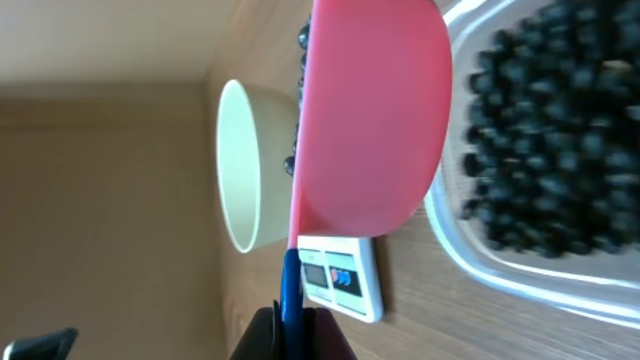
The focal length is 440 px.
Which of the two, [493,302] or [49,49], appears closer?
[493,302]

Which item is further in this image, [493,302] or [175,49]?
[175,49]

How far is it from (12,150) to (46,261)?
280mm

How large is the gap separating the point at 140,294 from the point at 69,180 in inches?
13.12

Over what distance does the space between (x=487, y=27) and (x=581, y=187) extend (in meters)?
0.073

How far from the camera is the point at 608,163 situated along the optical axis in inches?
5.69

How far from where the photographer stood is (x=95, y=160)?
107.6cm

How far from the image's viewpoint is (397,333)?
38.0 cm

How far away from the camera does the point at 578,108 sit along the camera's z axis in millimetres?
152

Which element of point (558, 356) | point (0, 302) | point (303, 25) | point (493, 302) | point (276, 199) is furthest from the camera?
point (0, 302)

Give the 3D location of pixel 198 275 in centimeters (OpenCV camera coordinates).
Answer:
(-32.1, 25.1, 114.6)

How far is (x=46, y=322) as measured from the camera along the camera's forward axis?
3.286ft

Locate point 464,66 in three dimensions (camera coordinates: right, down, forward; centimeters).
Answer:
(6.4, -5.0, 19.7)

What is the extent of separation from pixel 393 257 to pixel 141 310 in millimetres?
913

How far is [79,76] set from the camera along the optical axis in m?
1.024

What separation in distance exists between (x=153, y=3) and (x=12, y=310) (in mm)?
781

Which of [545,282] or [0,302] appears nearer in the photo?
[545,282]

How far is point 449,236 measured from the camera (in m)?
0.194

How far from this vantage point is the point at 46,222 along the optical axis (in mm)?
1022

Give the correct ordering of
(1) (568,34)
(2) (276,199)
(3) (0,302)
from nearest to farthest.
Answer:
(1) (568,34) < (2) (276,199) < (3) (0,302)

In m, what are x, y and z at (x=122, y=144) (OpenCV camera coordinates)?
(-0.511, -0.093, 1.104)

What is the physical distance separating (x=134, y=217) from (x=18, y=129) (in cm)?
34.9

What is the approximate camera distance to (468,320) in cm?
29.8
